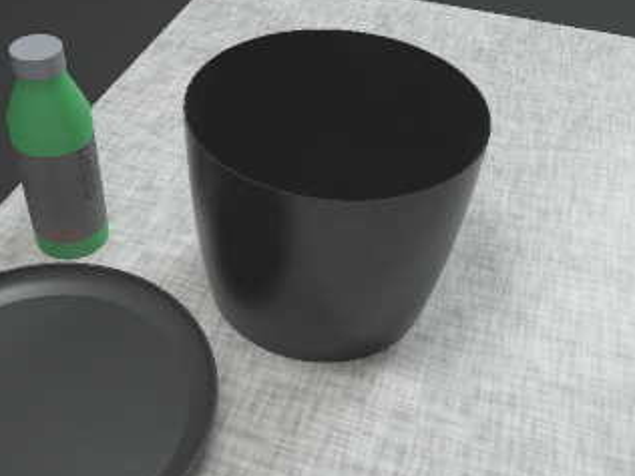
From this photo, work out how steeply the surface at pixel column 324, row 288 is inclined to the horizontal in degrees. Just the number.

86

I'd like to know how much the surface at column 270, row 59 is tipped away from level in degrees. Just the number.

89

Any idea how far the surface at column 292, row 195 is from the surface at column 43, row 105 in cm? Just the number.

17.3

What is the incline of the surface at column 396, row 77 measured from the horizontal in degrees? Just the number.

89

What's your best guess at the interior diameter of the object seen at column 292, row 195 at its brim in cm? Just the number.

16.5

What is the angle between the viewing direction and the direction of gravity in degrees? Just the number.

47

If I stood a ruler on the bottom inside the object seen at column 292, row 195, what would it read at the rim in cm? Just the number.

13.3

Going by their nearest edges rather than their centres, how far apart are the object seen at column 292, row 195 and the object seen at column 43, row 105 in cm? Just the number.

6.6

